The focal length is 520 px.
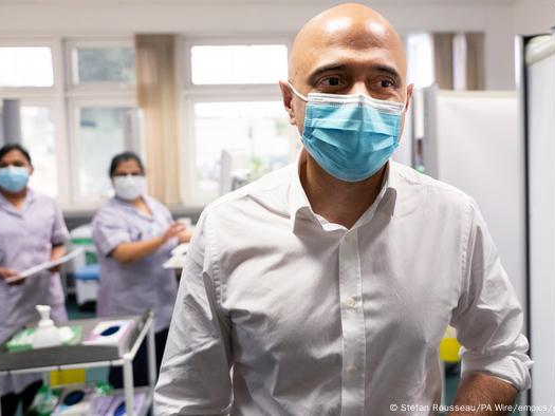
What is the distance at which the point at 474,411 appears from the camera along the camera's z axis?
0.90 metres

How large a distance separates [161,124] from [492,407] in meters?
4.81

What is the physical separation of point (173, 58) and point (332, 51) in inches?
190

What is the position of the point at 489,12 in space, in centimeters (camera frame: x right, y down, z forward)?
(222, -206, 559)

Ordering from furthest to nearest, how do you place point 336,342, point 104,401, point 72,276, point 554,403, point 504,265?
1. point 72,276
2. point 504,265
3. point 104,401
4. point 554,403
5. point 336,342

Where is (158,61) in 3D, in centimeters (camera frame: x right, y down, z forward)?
(-122, -149, 527)

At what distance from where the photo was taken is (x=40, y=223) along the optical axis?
99.6 inches

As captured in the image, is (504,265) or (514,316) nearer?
(514,316)

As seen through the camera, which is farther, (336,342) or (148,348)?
(148,348)

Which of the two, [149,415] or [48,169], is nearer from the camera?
[149,415]

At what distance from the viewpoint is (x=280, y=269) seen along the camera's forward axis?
0.88 metres

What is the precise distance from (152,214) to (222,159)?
0.50 m

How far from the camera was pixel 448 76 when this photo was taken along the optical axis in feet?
18.3

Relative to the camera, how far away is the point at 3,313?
238cm

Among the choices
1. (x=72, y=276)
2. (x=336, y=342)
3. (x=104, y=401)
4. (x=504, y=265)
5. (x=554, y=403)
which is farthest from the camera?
(x=72, y=276)

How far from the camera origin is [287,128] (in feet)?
18.8

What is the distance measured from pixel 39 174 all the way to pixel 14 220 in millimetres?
3310

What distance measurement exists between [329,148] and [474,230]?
1.00 feet

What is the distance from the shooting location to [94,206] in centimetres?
551

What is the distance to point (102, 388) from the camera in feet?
6.55

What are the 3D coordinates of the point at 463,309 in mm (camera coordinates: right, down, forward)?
(337, 185, 966)

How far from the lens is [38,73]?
5.34 m

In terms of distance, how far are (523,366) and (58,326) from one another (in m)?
1.66
